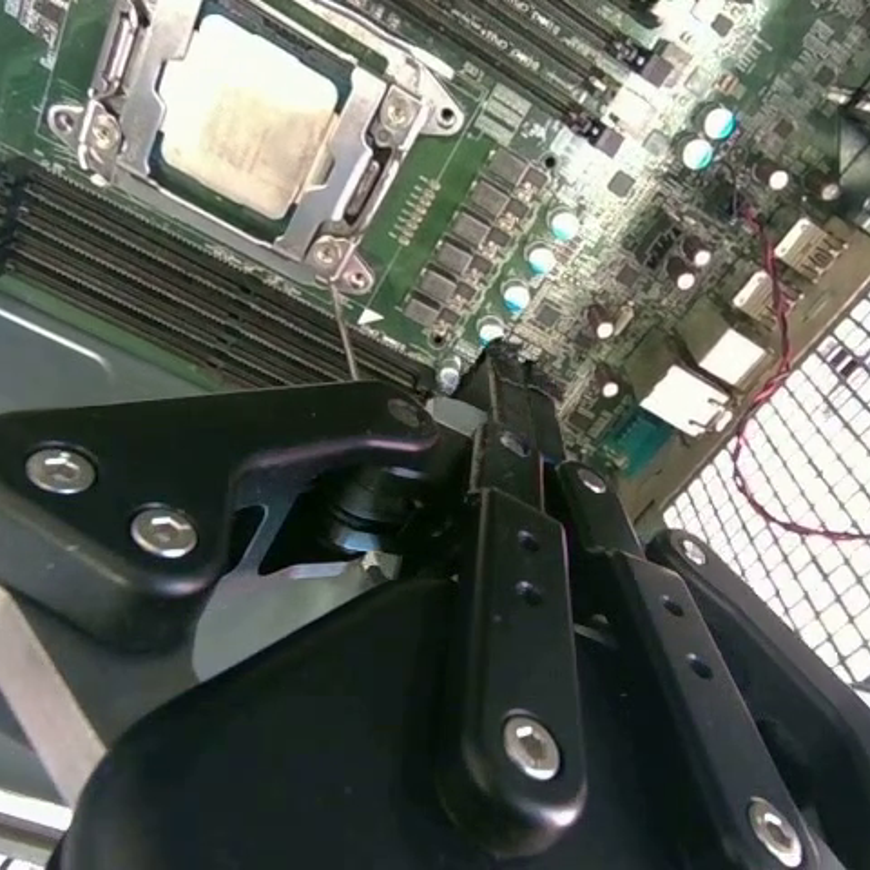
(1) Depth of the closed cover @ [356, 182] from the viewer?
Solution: 20.6 cm
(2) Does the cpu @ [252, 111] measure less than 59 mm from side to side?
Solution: Yes
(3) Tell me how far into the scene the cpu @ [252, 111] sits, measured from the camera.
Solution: 19.4 cm
